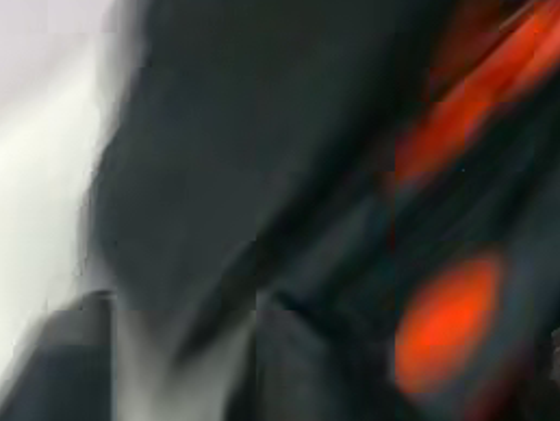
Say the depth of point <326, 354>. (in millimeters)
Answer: 84 millimeters
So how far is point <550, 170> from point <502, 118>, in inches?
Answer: 0.6 inches
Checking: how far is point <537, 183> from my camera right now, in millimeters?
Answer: 182 millimeters
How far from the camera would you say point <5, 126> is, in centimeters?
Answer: 27.4 centimeters
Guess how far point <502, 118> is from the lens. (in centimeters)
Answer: 18.4 centimeters
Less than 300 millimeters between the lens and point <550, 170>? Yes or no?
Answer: yes
